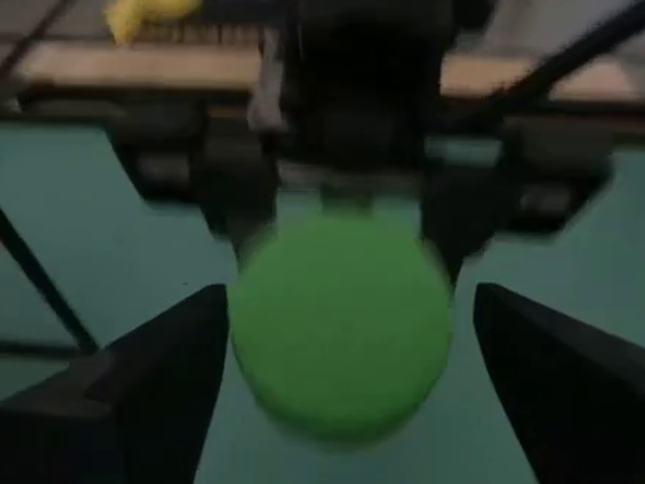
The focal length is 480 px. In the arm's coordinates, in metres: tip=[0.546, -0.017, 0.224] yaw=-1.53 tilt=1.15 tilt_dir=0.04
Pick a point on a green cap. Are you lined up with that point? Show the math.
Green cap: pixel (341, 322)
Spot straight below the gripper: (353, 307)
Error right in the image ≈ -0.004 m
Error up in the image ≈ -0.014 m
Image right, in the arm's axes = (cos(yaw), sin(yaw)) = (cos(-1.53), sin(-1.53)) = (0.041, -0.999)
Image up, in the arm's axes = (-sin(yaw), cos(yaw)) = (0.999, 0.041)
Move = error right × image right + error up × image up = -0.004 × (0.041, -0.999) + (-0.014) × (0.999, 0.041) = (-0.014, 0.003) m
Target = tip + move = (0.546, -0.017) + (-0.014, 0.003) = (0.532, -0.014) m
Distance to move = √((-0.014)² + 0.003²) = 0.014 m
Lined up (within 0.02 m)? 0.014 < 0.02, so yes
